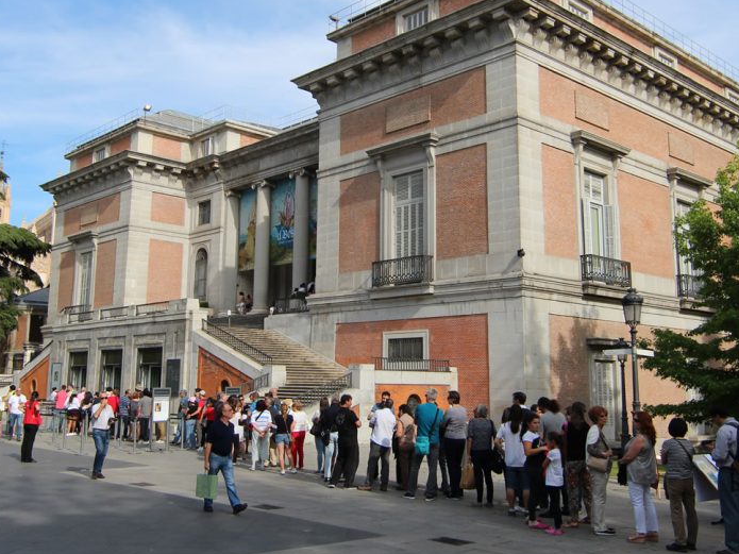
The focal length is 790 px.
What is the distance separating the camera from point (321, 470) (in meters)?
16.2

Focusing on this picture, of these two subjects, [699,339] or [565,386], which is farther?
[699,339]

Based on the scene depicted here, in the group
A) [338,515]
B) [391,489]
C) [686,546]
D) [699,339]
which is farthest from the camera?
[699,339]

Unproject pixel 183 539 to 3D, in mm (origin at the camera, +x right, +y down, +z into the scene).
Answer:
(-2169, 3052, 9362)

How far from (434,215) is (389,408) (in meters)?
11.2

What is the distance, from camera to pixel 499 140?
22.9m

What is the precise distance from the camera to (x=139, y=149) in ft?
131

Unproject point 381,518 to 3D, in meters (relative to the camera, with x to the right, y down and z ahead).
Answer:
(0.16, 3.40, 11.38)

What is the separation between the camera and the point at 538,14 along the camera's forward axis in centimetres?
2296

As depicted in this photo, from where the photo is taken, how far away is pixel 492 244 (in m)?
22.8

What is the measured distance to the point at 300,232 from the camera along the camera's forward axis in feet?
111

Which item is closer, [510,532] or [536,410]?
[510,532]

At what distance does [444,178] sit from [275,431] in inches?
416

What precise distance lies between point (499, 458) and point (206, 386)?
16.3 metres

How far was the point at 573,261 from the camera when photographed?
2371 centimetres

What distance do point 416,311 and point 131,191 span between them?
20.7 metres

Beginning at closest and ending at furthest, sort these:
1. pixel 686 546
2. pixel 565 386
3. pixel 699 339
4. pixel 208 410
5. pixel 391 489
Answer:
pixel 686 546 < pixel 391 489 < pixel 208 410 < pixel 565 386 < pixel 699 339

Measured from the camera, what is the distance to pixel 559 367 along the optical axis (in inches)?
885

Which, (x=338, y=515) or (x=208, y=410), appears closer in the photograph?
(x=338, y=515)

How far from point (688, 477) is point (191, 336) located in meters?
21.8

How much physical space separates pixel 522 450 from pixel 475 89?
14.7 m

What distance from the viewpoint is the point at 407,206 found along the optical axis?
25548 mm

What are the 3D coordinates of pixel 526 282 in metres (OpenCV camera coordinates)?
(4.31, 0.14, 21.83)
